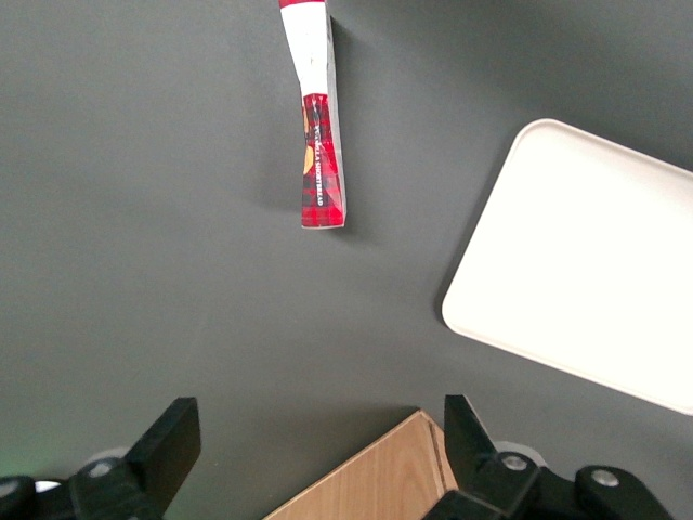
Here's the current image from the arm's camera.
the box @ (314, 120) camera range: 0.368 metres
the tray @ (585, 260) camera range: 0.491 metres
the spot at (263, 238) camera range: 0.507 metres
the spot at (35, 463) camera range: 0.605 metres
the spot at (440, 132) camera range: 0.468 metres
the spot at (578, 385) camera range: 0.534 metres
